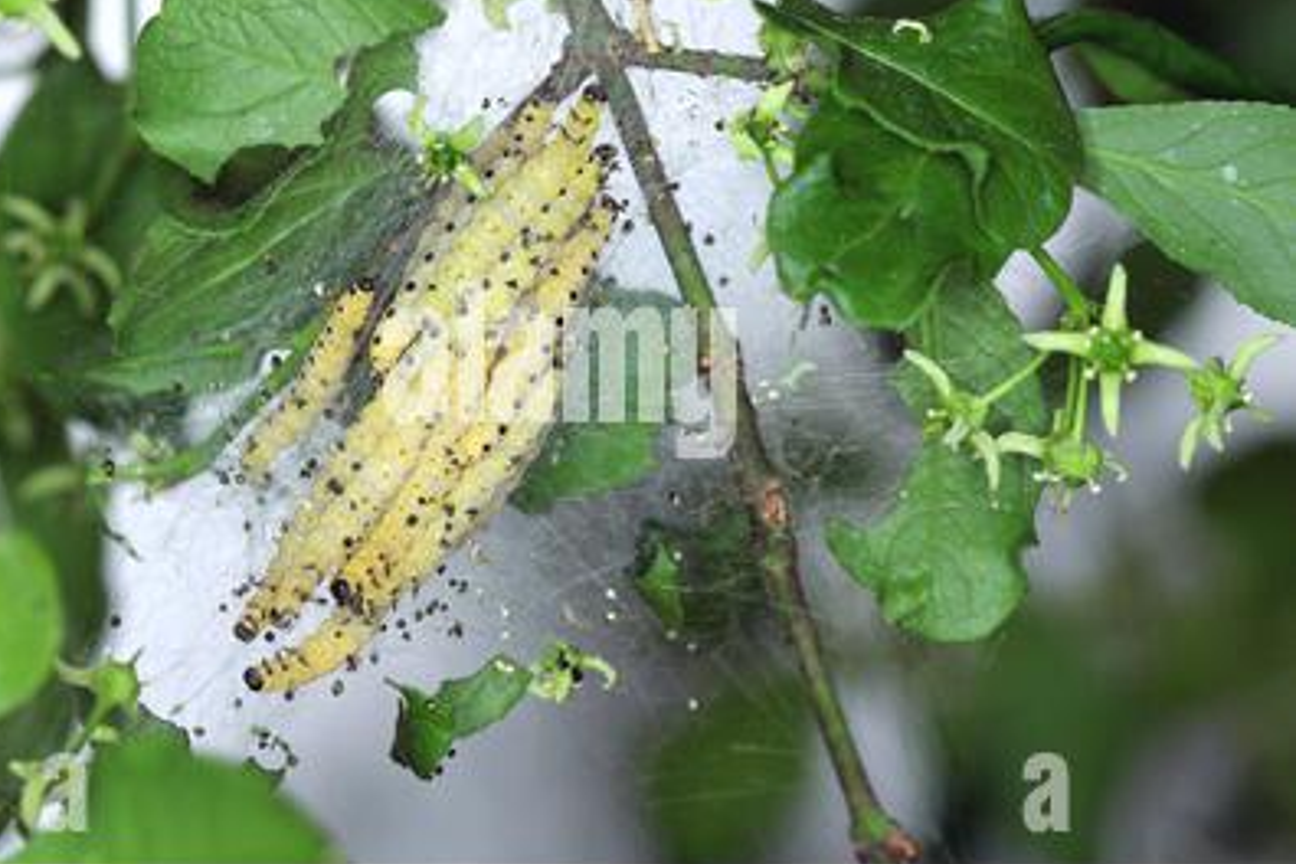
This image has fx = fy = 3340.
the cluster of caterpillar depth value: 16.9 centimetres
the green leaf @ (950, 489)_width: 1.1 centimetres
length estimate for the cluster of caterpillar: 3.4 centimetres
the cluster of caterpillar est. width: 1.2 centimetres
